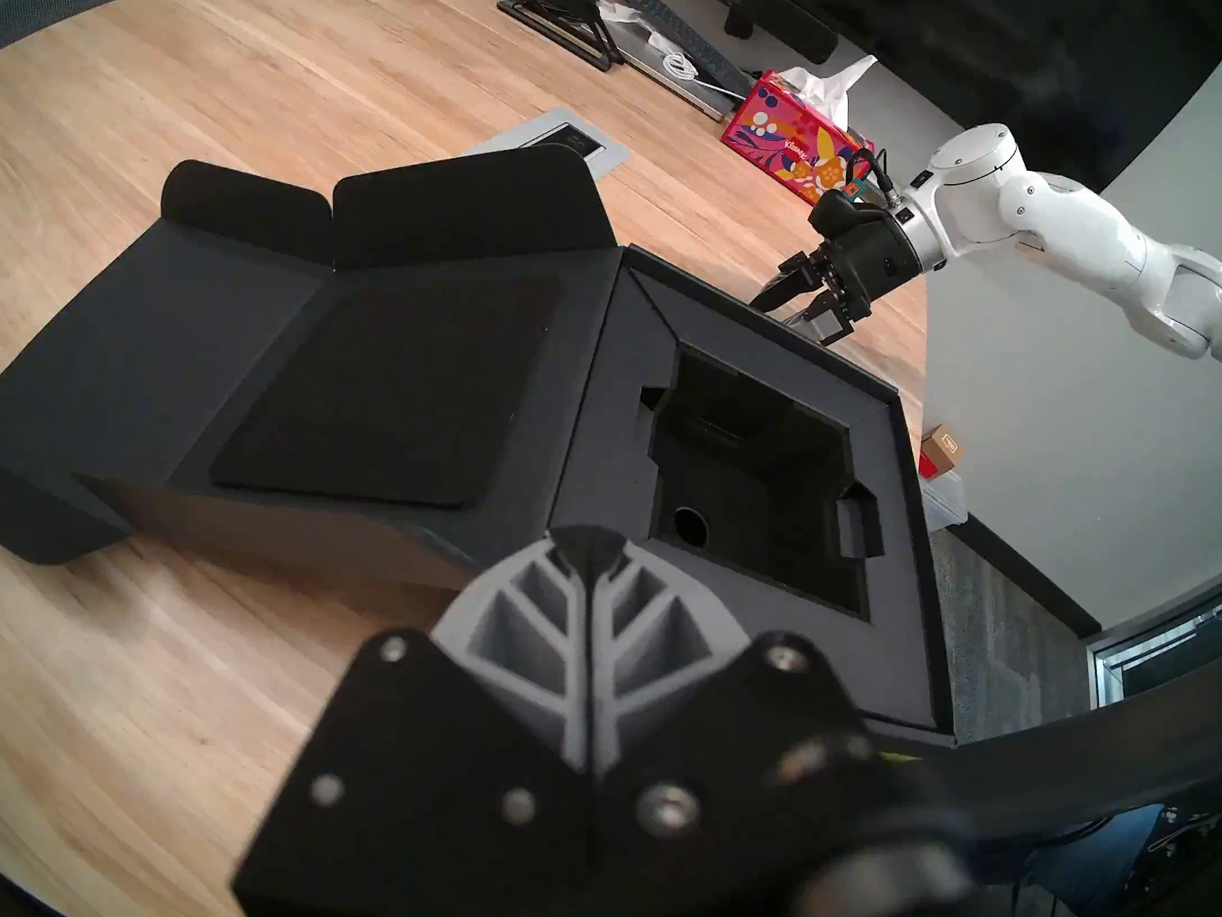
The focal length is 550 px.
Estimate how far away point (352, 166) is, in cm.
49.3
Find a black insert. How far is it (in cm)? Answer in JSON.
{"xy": [757, 491], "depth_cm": 36.9}
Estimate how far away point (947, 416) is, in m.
1.527
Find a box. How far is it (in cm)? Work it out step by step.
Position in the image: (777, 134)
Endpoints: (743, 102), (863, 190)
Apparent size = sqrt((863 - 743)**2 + (190 - 102)**2) = 149 px
Physical size ~ 23.9 cm
Distance = focal length * physical size / apparent size = 550 * 23.9 / 149 = 88.2 cm
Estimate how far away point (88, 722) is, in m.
0.202
